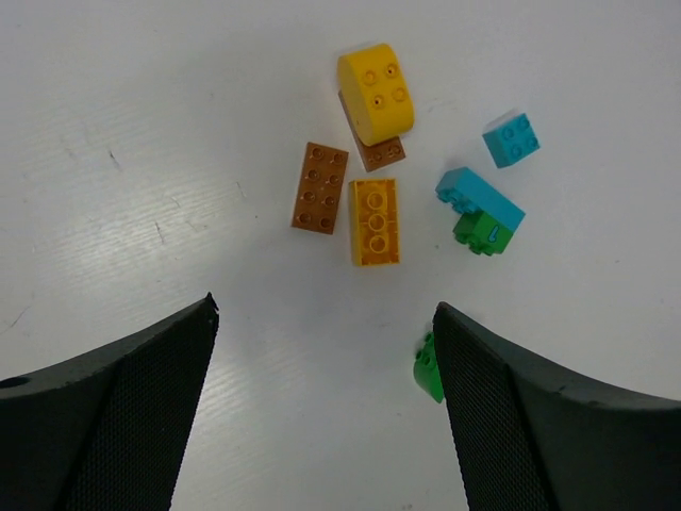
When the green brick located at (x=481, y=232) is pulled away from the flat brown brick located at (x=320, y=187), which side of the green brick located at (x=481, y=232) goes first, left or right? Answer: right
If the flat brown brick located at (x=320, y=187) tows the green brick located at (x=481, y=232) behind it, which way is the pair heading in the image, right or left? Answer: left
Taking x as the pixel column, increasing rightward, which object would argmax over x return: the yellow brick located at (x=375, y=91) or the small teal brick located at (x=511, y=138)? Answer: the small teal brick
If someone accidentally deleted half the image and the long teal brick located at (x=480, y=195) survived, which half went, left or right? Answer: left
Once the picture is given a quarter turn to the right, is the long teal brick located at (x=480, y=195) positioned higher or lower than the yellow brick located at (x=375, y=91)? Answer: lower
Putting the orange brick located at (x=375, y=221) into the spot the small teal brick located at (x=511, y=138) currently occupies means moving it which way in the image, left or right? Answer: right
